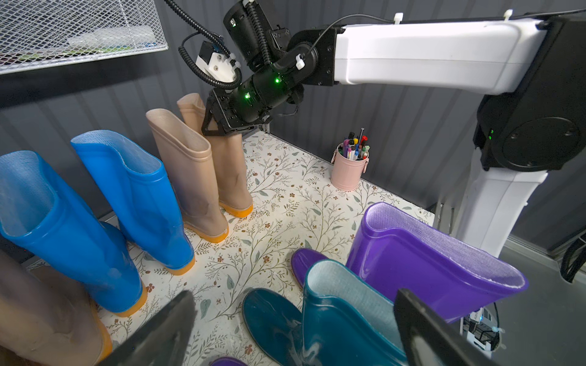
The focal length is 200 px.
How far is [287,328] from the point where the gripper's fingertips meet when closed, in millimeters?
281

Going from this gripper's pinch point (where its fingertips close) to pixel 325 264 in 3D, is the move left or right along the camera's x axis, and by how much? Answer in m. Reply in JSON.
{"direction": "right", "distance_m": 0.030}

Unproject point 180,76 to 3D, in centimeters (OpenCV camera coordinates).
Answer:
(-31.4, -27.6, 57.1)

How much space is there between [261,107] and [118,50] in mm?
277

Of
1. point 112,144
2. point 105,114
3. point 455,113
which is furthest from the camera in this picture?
point 455,113

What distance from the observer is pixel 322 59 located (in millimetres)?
254

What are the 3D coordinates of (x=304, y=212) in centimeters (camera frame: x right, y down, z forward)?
(3.4, 8.1, 59.1)

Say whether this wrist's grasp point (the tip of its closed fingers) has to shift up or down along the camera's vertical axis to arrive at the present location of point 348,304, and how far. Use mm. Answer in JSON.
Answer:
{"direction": "down", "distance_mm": 45}

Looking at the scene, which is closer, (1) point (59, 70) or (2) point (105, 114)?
(1) point (59, 70)

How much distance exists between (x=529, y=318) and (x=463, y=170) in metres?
0.335

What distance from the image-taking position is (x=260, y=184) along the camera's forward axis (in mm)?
657

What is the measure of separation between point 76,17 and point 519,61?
22.49 inches

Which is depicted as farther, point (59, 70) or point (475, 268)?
point (59, 70)

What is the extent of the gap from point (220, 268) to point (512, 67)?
0.538 meters

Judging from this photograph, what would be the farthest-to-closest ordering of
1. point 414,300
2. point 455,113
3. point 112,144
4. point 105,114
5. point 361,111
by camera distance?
point 361,111 → point 455,113 → point 105,114 → point 112,144 → point 414,300

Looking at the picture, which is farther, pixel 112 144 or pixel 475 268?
pixel 112 144

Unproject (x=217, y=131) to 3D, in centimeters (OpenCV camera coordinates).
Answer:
(-14.0, -8.8, 38.0)

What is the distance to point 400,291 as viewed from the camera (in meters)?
0.091

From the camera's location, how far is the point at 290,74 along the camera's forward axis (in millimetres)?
272

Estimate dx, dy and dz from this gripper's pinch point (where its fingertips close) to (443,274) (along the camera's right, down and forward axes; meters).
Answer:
(0.163, 0.044, 0.127)

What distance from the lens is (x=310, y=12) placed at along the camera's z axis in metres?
0.598

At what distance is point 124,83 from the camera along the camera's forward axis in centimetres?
47.6

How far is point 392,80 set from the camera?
0.795ft

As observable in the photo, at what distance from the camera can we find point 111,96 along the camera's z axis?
46.6 centimetres

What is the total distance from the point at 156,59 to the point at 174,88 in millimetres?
76

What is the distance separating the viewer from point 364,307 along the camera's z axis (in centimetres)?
17.7

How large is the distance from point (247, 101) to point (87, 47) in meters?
0.275
